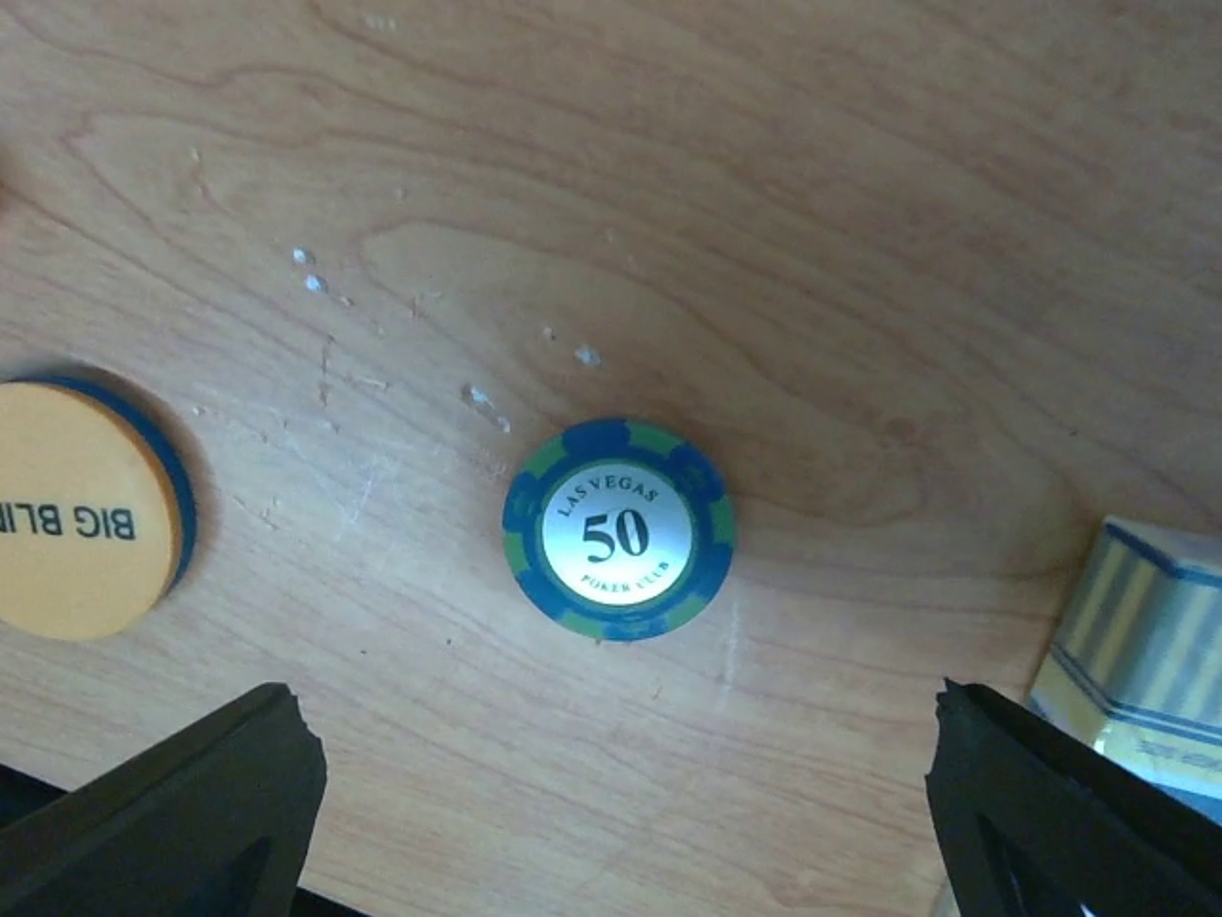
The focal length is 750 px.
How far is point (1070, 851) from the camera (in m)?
0.07
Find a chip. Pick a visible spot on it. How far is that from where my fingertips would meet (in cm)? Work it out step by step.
Where the fingertips would meet: pixel (620, 722), depth ≈ 9.5 cm
Chip: pixel (617, 524), depth ≈ 12.8 cm
Forward = object depth − fingertip depth = 12.8 − 9.5 = 3.3 cm
Right of the fingertips ≈ 0.0 cm
Down from the fingertips ≈ -2.2 cm
Straight-line distance = √(forward² + right² + down²) = √(3.3² + 0.0² + (-2.2)²) = 4.0 cm
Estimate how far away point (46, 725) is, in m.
0.15
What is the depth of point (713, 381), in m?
0.12
